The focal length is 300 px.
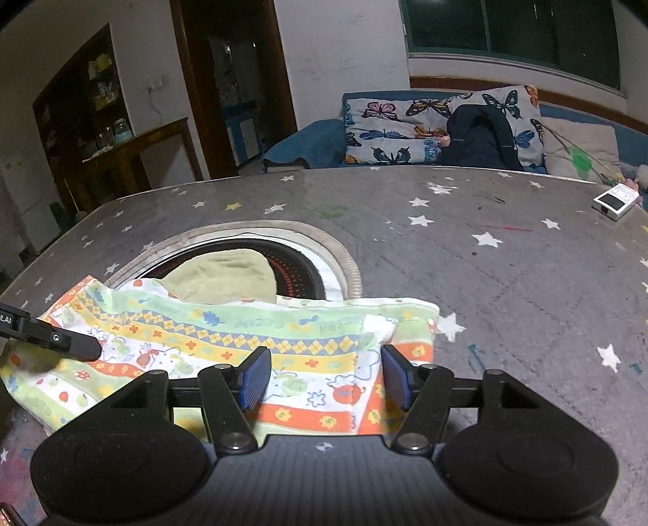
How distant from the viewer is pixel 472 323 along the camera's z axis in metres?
0.178

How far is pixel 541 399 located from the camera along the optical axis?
6.1 cm

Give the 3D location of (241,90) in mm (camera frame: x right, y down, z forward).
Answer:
(-1077, -2481, 3337)

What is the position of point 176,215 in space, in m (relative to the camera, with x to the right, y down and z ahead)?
(-0.223, -0.095, 0.416)

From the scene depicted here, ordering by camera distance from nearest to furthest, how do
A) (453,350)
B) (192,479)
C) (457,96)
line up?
(192,479), (453,350), (457,96)

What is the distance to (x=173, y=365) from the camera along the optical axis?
6.54 inches

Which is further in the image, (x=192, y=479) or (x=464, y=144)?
(x=464, y=144)

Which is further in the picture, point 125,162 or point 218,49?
point 218,49

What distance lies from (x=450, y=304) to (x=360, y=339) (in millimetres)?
79

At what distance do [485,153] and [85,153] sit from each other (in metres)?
4.452

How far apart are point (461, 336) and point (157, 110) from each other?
9.042 feet

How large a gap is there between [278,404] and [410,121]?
1627 millimetres

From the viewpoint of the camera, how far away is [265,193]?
41.1 cm

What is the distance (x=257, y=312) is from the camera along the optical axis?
0.191m

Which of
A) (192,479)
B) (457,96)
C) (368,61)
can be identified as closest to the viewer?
(192,479)

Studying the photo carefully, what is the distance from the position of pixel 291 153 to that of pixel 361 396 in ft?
3.904

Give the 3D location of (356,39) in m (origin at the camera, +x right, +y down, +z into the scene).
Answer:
(0.208, -1.458, 1.406)

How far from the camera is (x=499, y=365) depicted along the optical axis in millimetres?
148

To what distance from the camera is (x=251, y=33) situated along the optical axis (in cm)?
286.2

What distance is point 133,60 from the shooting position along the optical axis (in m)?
1.701

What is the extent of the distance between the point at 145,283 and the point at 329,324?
16.5cm

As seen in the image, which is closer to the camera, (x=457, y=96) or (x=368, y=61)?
(x=457, y=96)

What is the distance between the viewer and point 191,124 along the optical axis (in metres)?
2.017
